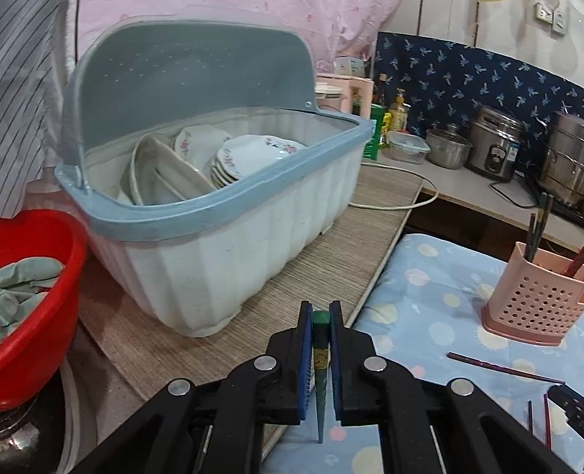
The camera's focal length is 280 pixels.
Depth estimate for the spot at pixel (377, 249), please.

roughly 44.4 cm

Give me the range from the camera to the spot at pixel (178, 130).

roughly 42.6 cm

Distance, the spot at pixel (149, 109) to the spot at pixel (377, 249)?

roughly 42.9 cm

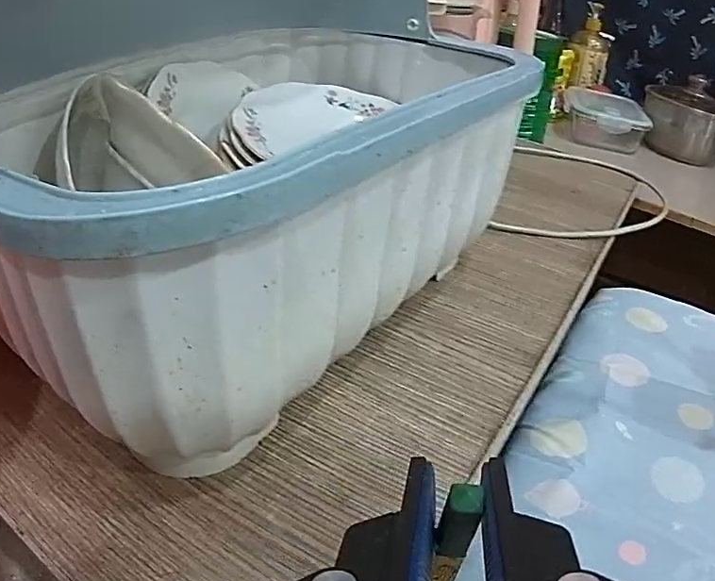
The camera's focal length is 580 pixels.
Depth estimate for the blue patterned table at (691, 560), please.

roughly 31.7 cm

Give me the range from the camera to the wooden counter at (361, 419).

roughly 35.2 cm

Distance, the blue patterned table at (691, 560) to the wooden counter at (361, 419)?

roughly 24.8 cm

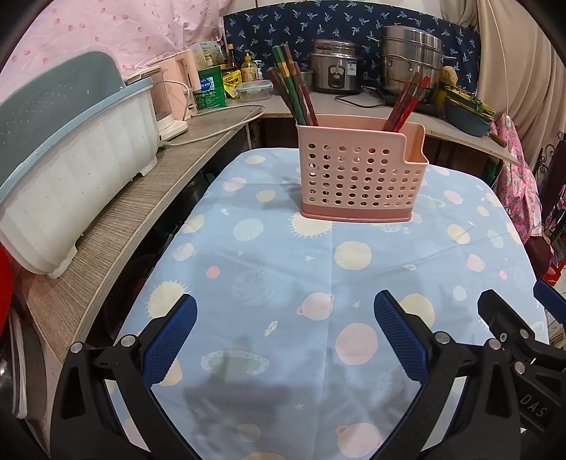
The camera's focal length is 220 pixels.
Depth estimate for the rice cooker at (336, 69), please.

roughly 70.9 cm

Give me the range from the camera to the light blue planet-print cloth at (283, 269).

roughly 27.6 cm

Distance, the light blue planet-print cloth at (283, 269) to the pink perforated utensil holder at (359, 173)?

roughly 16.0 cm

